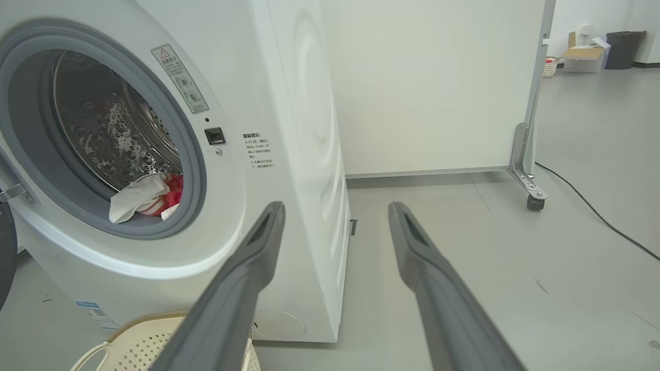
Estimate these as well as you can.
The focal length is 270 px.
Query: How far off is pixel x=172, y=201 from whoever took this picture?
Result: 415 mm.
Query: Quick one: depth of pixel x=563, y=30?
Result: 2178 mm.
Query: Please report the distance between the lens and pixel x=622, y=63.
Result: 2036 mm.
Query: I'd like the distance from the camera to pixel x=592, y=39.
Result: 2092 mm.
Query: How far does pixel x=592, y=39 sit from pixel x=622, y=63?
Result: 302 mm.
Query: How far from the camera would you say pixel x=352, y=82 is?
Result: 773 mm.
Query: Is pixel x=525, y=318 more remote from the camera than pixel x=404, y=248? (yes/no)
Result: Yes.
